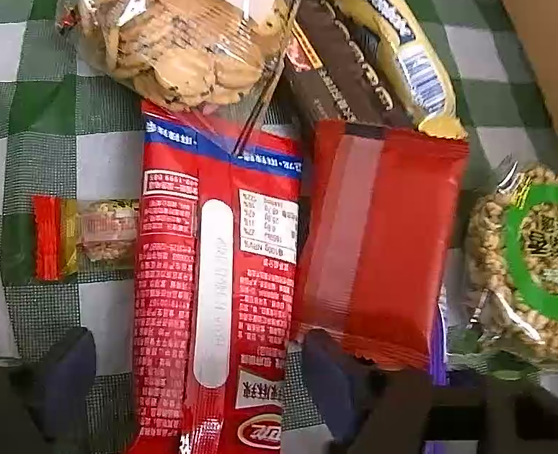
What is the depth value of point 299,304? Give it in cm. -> 17.4
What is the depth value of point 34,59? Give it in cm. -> 19.7
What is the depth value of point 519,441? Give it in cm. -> 7.0
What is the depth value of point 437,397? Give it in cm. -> 9.2
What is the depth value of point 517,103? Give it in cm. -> 26.0
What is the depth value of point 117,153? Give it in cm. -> 19.3
